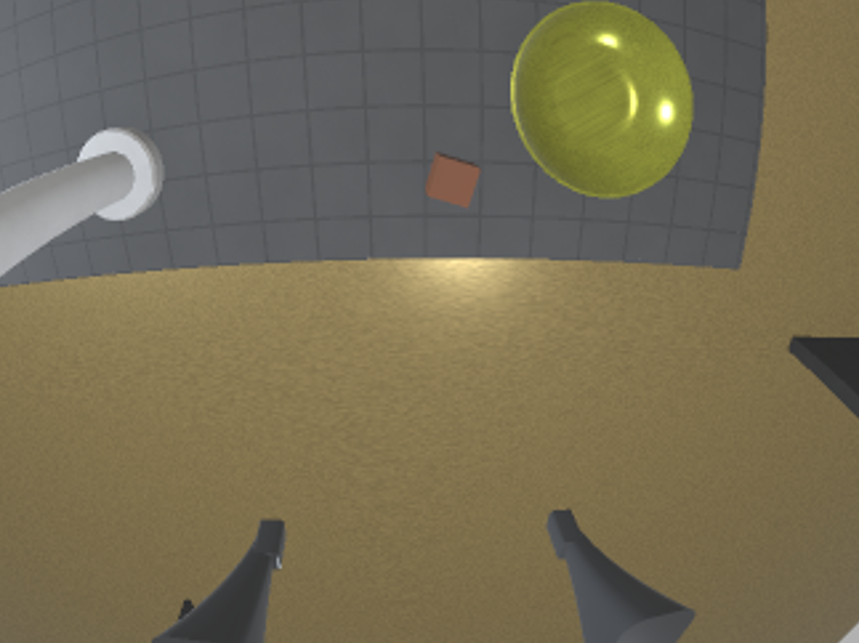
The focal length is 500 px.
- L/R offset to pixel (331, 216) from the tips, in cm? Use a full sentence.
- Relative to the jaws, the side-to-side position of pixel (331, 216) is 5.0 cm to the left.
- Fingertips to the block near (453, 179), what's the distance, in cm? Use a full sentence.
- The block near (453, 179) sits 30.7 cm from the gripper's fingertips.
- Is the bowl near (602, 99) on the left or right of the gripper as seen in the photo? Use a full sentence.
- Relative to my fingers, the bowl near (602, 99) is on my right.
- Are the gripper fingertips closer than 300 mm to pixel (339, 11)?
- No.
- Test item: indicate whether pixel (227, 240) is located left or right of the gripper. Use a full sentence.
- To center on pixel (227, 240), the arm must translate left.
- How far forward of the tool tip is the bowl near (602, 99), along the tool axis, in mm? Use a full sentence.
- Depth-wise, along the approach, the bowl near (602, 99) lies in front of the fingers by 315 mm.
